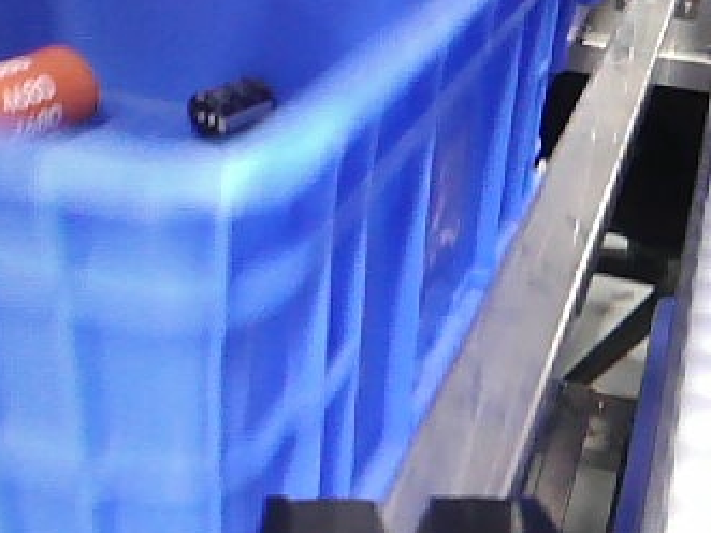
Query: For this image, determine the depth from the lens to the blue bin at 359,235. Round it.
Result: 10 inches
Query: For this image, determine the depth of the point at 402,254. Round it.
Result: 13 inches
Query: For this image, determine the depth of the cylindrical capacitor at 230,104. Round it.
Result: 23 inches
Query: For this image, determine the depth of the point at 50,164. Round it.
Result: 7 inches
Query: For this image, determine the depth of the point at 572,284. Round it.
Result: 18 inches
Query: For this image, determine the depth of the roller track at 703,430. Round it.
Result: 16 inches
